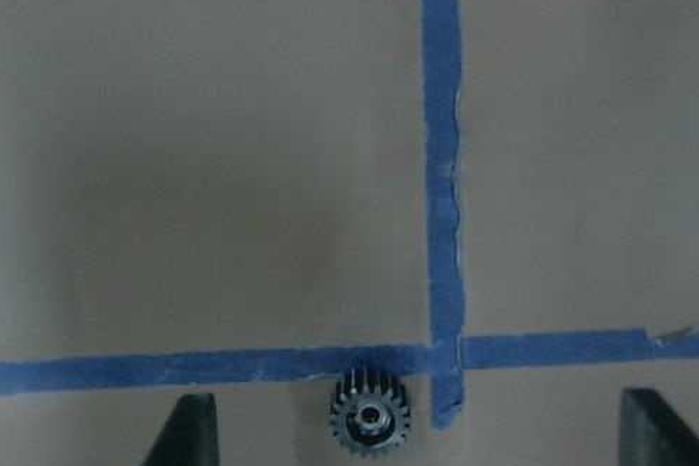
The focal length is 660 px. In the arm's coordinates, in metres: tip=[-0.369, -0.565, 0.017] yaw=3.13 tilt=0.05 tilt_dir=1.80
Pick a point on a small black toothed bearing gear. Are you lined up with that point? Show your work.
Small black toothed bearing gear: at (369, 416)
Going straight down, the gripper lands at: (406, 359)
Offset right in the image ≈ -0.011 m
Offset up in the image ≈ -0.013 m
Image right, in the arm's axes = (cos(yaw), sin(yaw)) = (cos(3.13), sin(3.13)) = (-1.000, 0.012)
Image up, in the arm's axes = (-sin(yaw), cos(yaw)) = (-0.012, -1.000)
Move = offset right × image right + offset up × image up = -0.011 × (-1.000, 0.012) + (-0.013) × (-0.012, -1.000) = (0.011, 0.013) m
New position = tip + move = (-0.369, -0.565) + (0.011, 0.013) = (-0.358, -0.552) m
Distance to move = √(0.011² + 0.013²) = 0.017 m
Lined up (within 0.02 m)? 0.017 < 0.02, so yes
